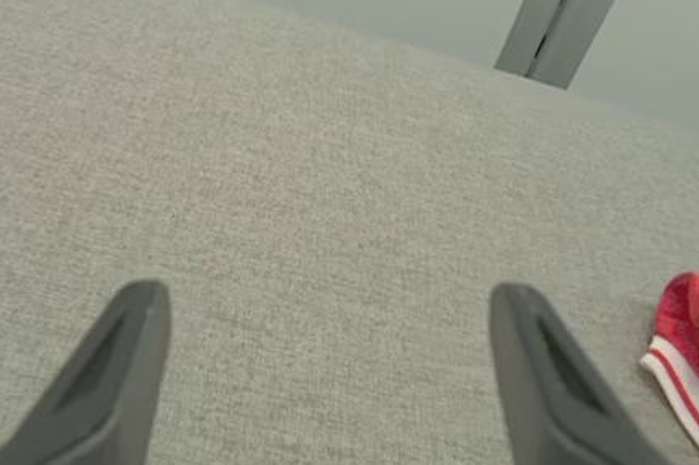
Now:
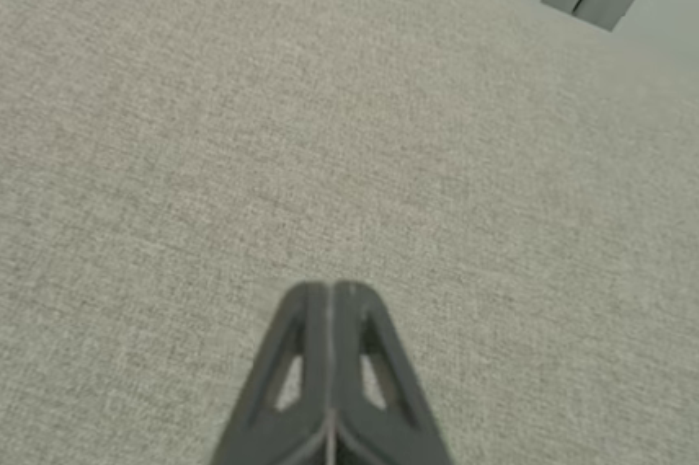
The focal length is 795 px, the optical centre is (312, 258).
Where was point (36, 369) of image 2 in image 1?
out of view
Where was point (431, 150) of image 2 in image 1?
[390, 245]
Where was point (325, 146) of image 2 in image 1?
[281, 254]
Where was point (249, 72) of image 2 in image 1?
[200, 187]
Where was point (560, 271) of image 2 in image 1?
hidden
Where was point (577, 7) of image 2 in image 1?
[536, 56]
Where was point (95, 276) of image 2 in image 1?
hidden
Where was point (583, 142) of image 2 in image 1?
[544, 214]
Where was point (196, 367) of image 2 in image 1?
out of view
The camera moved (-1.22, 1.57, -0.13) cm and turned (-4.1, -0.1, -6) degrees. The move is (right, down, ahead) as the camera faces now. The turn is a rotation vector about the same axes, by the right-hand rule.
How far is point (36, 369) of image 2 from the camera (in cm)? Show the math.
Match in image 1: out of view, so can't triangulate
Depth by eye ≈ 16.8 cm
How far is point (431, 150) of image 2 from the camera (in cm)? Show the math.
Match in image 1: (390, 245)
Lens distortion: small
Without the rotation = (390, 245) rotated by (4.1, 0.1, 6) degrees = (396, 196)
Parallax in y = 196 − 150 = 46 px
Pixels from centre = 196 − 258 = -62 px
Depth = (focal length × move down − pixels from centre × move ahead) ÷ parallax = (795 × 1.57 − (-62) × (-0.13)) ÷ 46 = (1248.15 − 8.06) ÷ 46 = 1240.09 ÷ 46 = 27.0 cm
